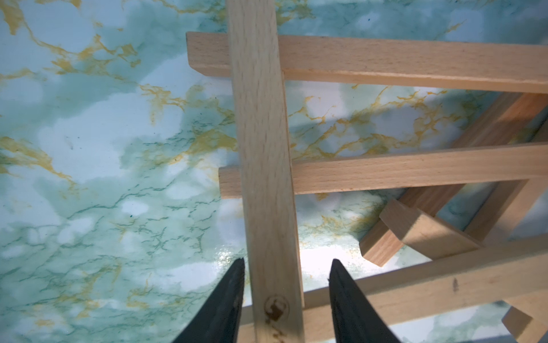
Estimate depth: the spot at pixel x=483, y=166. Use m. 0.113 metres from the camera.
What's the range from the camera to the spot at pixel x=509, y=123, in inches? It's roughly 5.0 inches from the lens.
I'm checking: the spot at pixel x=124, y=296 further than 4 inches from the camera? Yes
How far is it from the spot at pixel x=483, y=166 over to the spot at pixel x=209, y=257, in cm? approx 19.1 centimetres
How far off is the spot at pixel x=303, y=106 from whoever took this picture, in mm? I'd estimate 129 millimetres.
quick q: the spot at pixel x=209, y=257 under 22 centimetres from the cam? Yes
